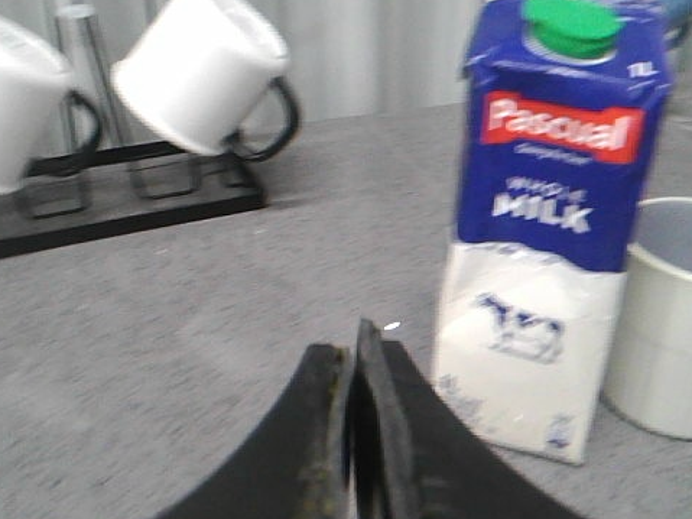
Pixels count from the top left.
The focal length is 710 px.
The depth of the spot at (276, 409) is 9.1 cm.
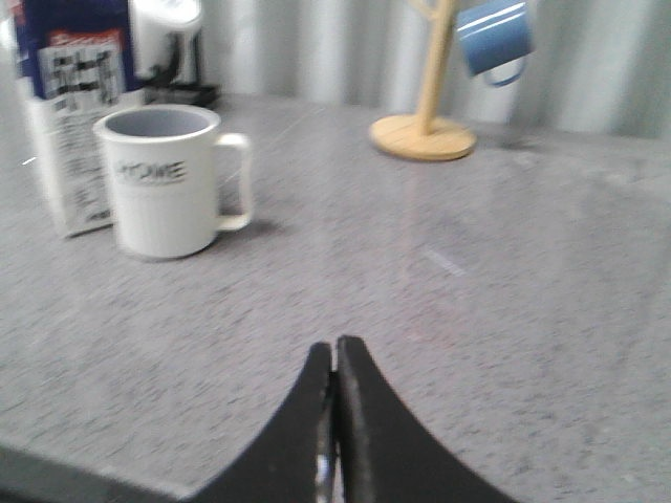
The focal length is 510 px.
The depth of the spot at (278, 18) is 74.9 cm.
